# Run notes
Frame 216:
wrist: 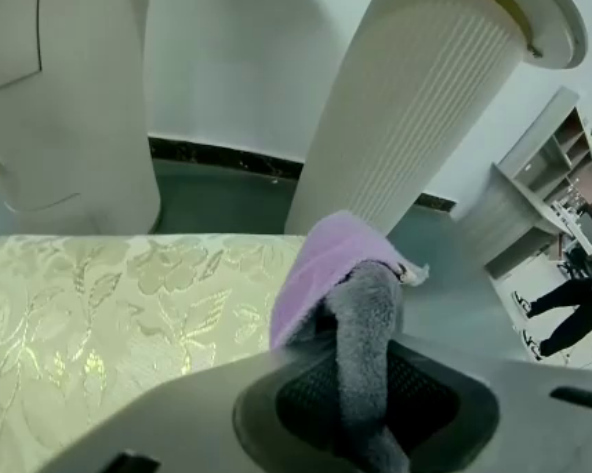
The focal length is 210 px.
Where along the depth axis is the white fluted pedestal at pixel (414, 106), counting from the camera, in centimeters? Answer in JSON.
{"result_cm": 23.9}
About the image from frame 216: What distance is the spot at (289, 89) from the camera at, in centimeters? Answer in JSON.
{"result_cm": 63.3}
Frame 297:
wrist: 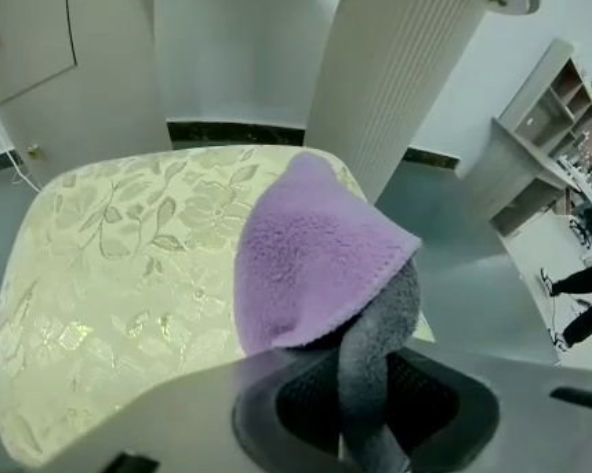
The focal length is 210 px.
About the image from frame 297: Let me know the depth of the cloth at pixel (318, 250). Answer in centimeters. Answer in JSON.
{"result_cm": 10.0}
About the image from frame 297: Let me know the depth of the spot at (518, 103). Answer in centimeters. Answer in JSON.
{"result_cm": 60.3}
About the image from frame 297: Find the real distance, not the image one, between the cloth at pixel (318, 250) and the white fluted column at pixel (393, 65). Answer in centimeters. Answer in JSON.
{"result_cm": 39.2}
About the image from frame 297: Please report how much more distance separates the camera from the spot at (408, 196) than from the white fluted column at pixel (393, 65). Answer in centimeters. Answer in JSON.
{"result_cm": 61.1}
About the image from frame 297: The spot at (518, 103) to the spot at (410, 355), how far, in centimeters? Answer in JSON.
{"result_cm": 148.7}
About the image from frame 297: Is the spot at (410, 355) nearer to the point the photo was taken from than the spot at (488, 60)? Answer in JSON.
{"result": true}
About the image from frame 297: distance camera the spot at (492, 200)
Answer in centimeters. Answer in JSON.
{"result_cm": 88.9}
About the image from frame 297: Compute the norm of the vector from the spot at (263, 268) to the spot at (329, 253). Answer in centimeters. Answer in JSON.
{"result_cm": 3.6}
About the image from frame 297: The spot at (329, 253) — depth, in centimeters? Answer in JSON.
{"result_cm": 9.7}
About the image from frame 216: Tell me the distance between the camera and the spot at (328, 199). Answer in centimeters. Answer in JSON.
{"result_cm": 43.0}
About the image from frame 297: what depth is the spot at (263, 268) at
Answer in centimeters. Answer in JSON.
{"result_cm": 11.1}
